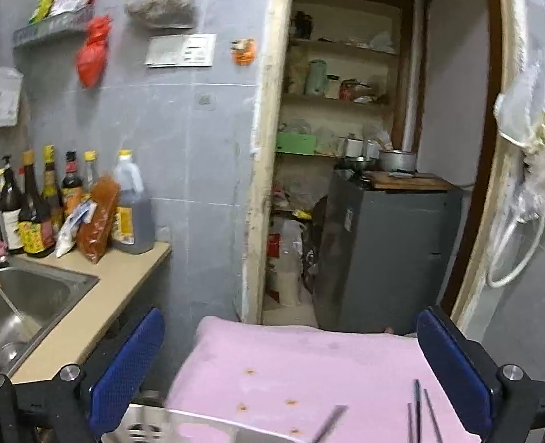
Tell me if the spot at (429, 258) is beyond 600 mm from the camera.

Yep.

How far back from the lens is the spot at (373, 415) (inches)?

Approximately 13.0 in.

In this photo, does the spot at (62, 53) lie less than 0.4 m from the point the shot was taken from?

Nope.

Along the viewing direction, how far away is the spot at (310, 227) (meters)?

Approximately 1.855 m.

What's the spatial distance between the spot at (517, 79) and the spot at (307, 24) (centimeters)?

Approximately 148.5 cm.

